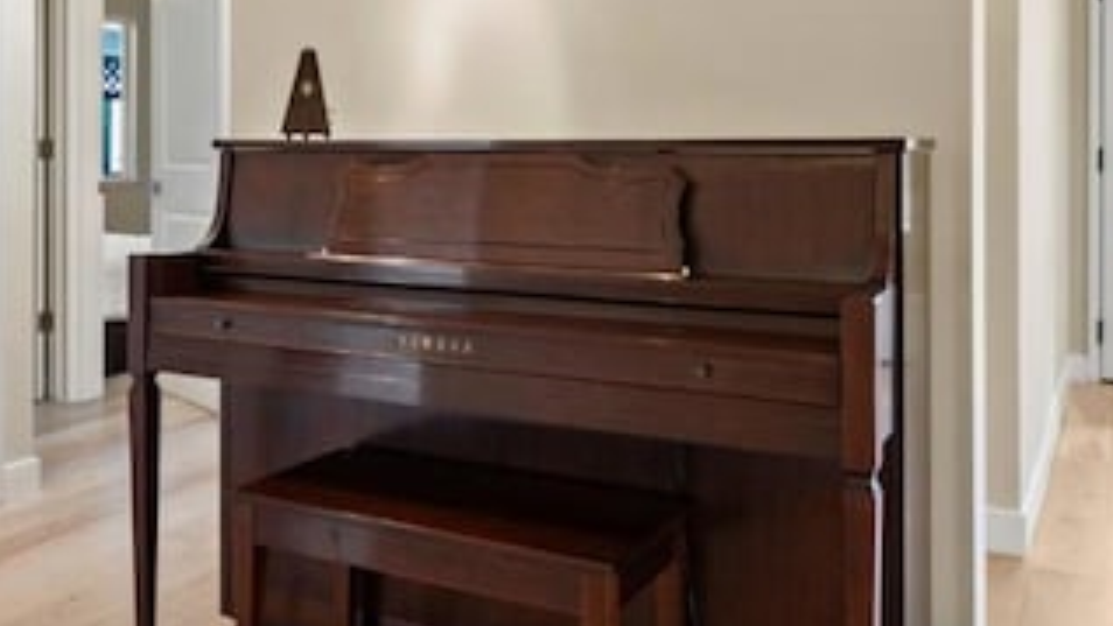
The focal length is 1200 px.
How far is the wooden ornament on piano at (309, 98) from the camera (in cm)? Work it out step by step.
Endpoints: (306, 46), (306, 140)
Physical span ≈ 22.4 cm
Span in pixels = 140 - 46 = 94 px
Depth = focal length × physical span / span in pixels = 1200 × 22.4 / 94 = 286.0 cm
